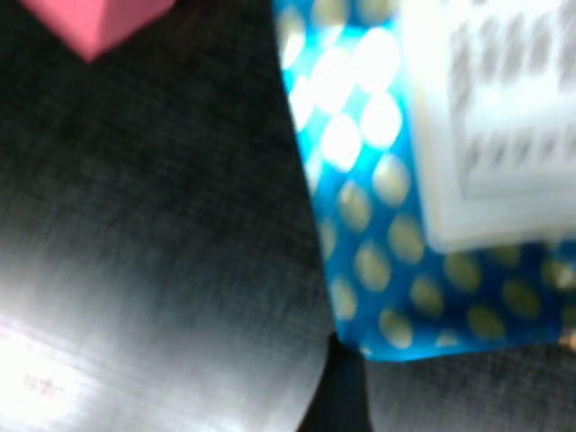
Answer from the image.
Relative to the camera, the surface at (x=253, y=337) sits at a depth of 18.2 centimeters.
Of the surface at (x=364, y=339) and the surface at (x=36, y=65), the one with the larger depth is the surface at (x=36, y=65).
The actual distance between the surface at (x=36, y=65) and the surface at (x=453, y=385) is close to 16.7 centimeters.
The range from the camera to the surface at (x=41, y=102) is 17.7 centimeters.
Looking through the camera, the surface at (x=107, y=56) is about 17.4 centimeters away.
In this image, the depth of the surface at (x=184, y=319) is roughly 18.2 centimeters.
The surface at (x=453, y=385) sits 17.1 centimeters from the camera.
